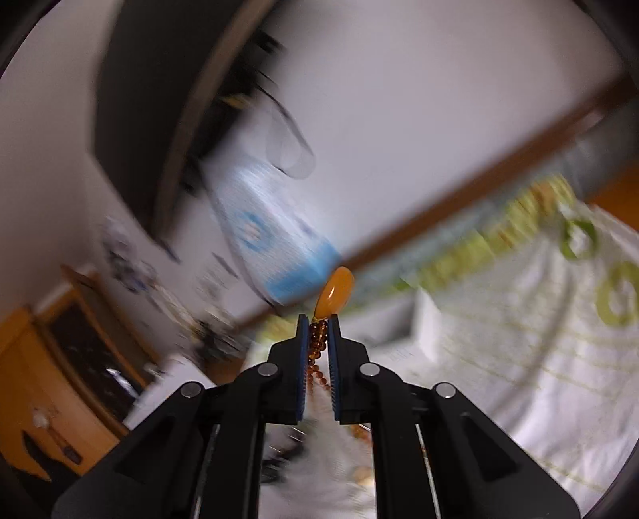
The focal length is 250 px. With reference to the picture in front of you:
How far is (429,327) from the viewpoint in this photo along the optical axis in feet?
0.863

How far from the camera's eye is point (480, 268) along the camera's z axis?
11.59 inches

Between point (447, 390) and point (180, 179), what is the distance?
604 mm

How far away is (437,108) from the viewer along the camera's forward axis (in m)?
0.291

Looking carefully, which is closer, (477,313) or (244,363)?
(477,313)

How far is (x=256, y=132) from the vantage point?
0.430 metres

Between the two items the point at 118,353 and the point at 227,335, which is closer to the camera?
the point at 227,335

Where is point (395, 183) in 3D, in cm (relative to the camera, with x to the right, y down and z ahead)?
(13.2, -13.1, 38.4)

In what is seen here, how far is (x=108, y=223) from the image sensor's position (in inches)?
35.61

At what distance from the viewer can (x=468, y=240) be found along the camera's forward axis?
334 mm

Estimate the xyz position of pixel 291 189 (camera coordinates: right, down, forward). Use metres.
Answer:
(-0.051, -0.142, 0.470)

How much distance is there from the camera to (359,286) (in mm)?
507

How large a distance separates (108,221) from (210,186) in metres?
0.913

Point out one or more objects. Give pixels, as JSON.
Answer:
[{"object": "large oval amber stone", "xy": [335, 294]}]

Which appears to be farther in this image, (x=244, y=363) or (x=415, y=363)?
(x=244, y=363)

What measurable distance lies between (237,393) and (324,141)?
0.419 m

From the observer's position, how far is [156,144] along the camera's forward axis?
415mm

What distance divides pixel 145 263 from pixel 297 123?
95.8cm
